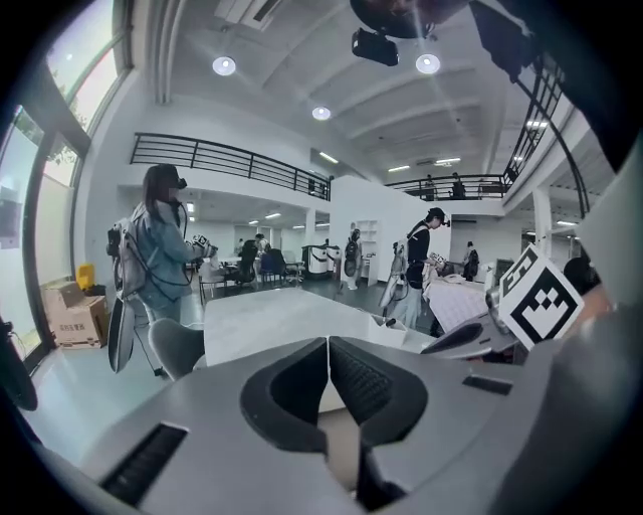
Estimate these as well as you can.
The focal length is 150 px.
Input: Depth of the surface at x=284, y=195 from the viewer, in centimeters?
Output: 411.5 cm
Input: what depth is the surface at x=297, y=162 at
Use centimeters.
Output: 427.8 cm
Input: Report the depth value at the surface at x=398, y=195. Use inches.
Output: 141.8 in
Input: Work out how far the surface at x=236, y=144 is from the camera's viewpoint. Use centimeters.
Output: 296.2 cm
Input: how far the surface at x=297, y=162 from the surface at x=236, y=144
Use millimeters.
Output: 1922 mm
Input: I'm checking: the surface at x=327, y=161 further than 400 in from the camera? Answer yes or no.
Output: No
